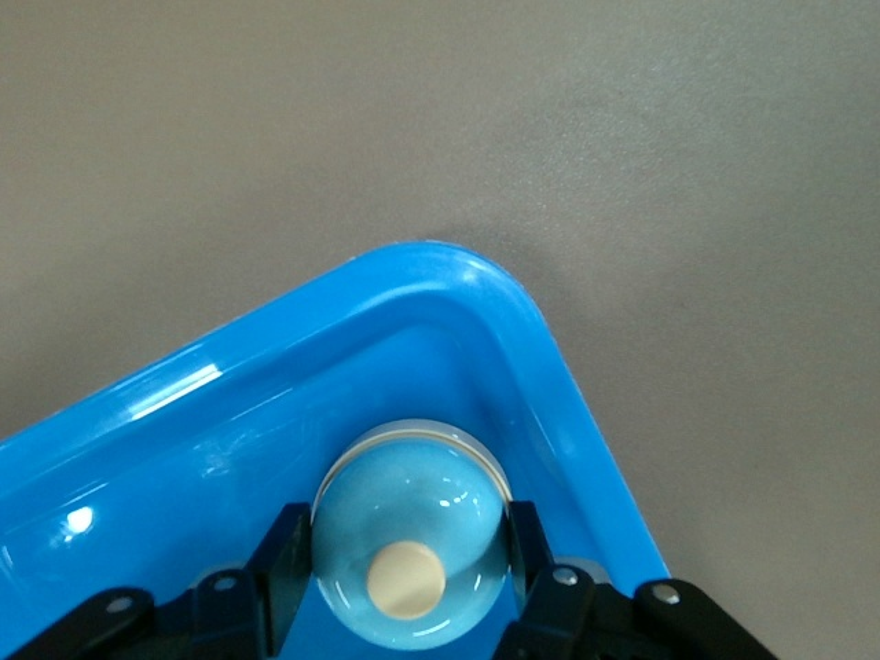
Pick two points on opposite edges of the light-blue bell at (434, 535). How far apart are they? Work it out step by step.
Actual size ~ 5.0 cm
Edges: (313, 531), (504, 538)
Size in the image = sqrt((504 - 313)**2 + (538 - 531)**2) = 191 px
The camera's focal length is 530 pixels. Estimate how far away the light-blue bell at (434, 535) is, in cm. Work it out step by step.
Depth = focal length * actual size / size in the image = 530 * 5.0 / 191 = 13.9 cm
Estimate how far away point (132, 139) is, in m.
0.170
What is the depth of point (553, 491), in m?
0.158
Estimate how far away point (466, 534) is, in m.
0.131
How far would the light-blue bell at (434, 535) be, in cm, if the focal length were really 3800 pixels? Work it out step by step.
Depth = focal length * actual size / size in the image = 3800 * 5.0 / 191 = 99.5 cm
